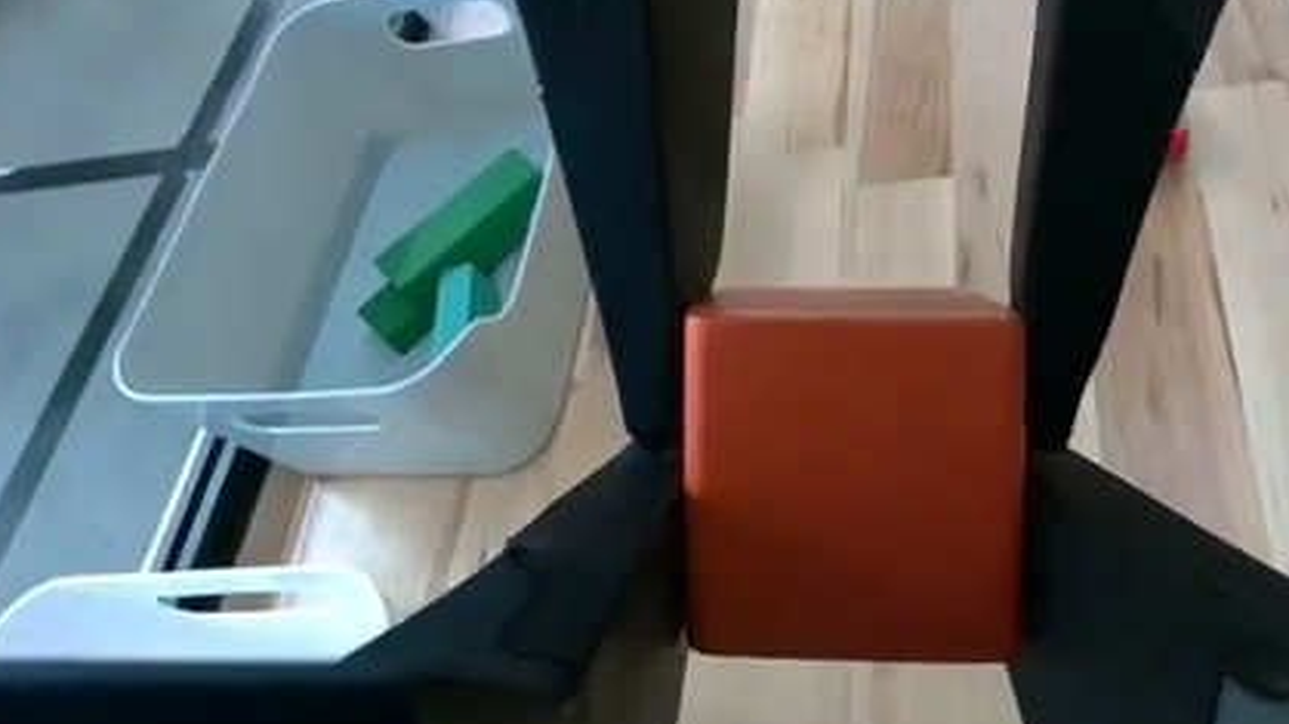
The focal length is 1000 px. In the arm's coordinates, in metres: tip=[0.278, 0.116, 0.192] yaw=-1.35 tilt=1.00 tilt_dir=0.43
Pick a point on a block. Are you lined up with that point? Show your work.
Block: at (849, 475)
Where the gripper would land if lowered vertically: (848, 473)
Offset right in the image ≈ 0.004 m
Offset up in the image ≈ -0.009 m
Image right, in the arm's axes = (cos(yaw), sin(yaw)) = (cos(-1.35), sin(-1.35)) = (0.219, -0.976)
Image up, in the arm's axes = (-sin(yaw), cos(yaw)) = (0.976, 0.219)
Move = offset right · image right + offset up · image up = 0.004 · (0.219, -0.976) + (-0.009) · (0.976, 0.219) = (-0.008, -0.006) m
Target = tip + move = (0.278, 0.116) + (-0.008, -0.006) = (0.270, 0.110) m
Length of the move = √((-0.008)² + (-0.006)²) = 0.010 m
Lined up (within 0.02 m)? 0.010 < 0.02, so yes
